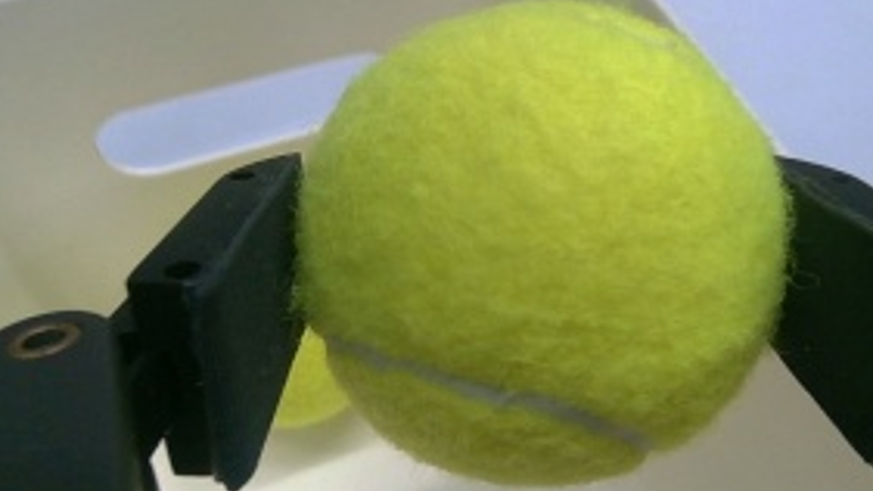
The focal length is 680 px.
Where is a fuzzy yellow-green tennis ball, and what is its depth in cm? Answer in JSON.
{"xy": [545, 206], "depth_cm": 8.2}
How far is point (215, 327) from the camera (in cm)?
7.7
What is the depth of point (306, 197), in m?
0.099
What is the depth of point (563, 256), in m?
0.082
